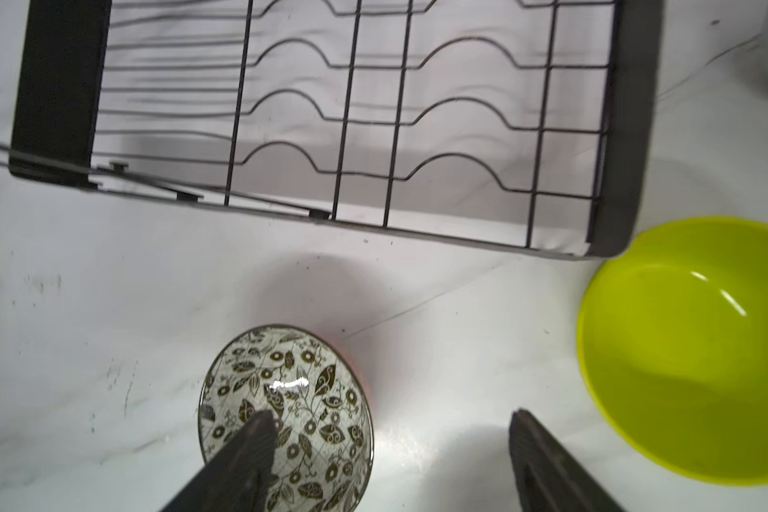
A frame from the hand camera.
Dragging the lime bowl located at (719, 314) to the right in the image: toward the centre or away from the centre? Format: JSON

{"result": "away from the centre"}

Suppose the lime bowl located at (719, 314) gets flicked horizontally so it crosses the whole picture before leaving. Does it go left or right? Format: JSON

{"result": "left"}

